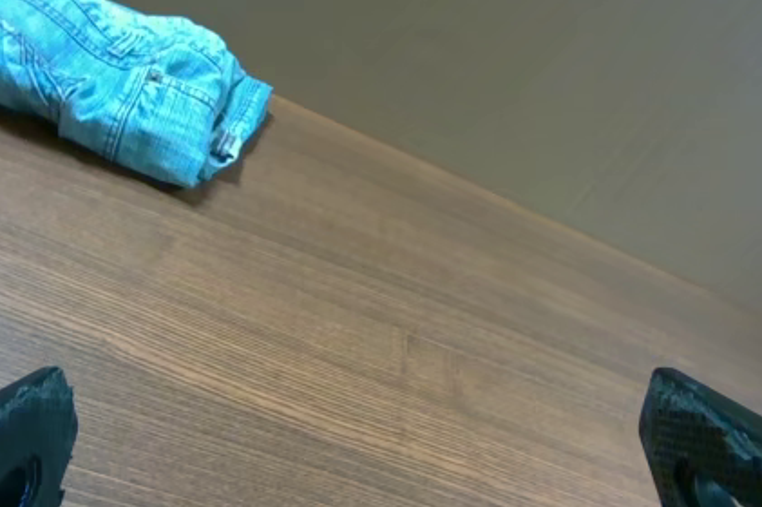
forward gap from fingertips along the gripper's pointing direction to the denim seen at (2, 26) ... 0.319 meters
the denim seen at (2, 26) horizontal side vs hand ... left
